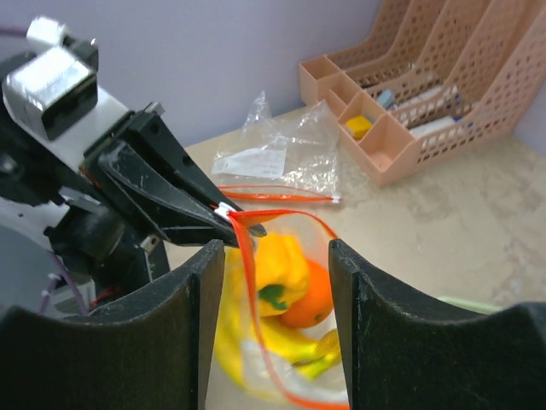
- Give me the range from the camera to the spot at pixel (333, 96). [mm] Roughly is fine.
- 700 mm
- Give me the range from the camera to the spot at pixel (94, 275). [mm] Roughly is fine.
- 478 mm
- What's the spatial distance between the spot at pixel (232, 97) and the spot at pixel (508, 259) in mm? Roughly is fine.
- 600 mm
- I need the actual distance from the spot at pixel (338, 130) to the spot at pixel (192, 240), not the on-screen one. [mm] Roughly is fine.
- 465 mm
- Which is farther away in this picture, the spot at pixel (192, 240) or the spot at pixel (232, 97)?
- the spot at pixel (232, 97)
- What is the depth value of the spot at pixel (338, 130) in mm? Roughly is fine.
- 661 mm
